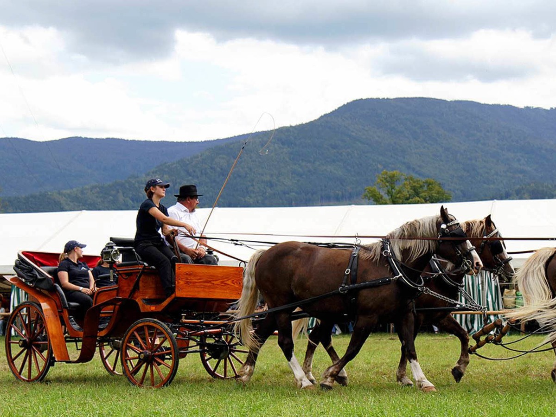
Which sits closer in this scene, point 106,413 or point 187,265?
point 106,413

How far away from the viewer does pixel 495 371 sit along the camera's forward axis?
10282 mm

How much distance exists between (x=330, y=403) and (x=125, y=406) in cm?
185

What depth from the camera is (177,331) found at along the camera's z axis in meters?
8.63

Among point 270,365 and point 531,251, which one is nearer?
point 531,251

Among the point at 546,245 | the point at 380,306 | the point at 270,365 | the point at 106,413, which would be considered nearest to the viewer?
the point at 106,413

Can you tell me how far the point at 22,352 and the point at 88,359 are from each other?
93cm

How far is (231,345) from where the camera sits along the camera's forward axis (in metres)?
9.09

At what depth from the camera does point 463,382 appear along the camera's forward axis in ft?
29.5

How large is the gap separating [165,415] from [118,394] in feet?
5.76

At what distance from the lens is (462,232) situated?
8.15 metres

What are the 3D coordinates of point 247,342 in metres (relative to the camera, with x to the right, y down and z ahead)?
(-0.34, 1.53, 8.73)

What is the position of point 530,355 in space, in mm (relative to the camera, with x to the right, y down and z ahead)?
(4213, 2448, 12759)

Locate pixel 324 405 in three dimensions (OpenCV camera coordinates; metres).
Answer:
(0.42, 1.75, 6.81)

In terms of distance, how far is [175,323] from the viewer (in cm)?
890

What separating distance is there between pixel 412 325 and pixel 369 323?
82cm

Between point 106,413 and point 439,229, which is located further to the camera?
point 439,229

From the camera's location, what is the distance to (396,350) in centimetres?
1379

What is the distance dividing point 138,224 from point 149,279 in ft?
2.12

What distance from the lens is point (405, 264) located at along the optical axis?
8024mm

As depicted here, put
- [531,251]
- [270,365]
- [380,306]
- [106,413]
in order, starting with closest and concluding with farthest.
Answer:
1. [106,413]
2. [380,306]
3. [531,251]
4. [270,365]

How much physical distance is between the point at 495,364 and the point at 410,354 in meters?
3.57

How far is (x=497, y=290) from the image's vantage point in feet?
54.6
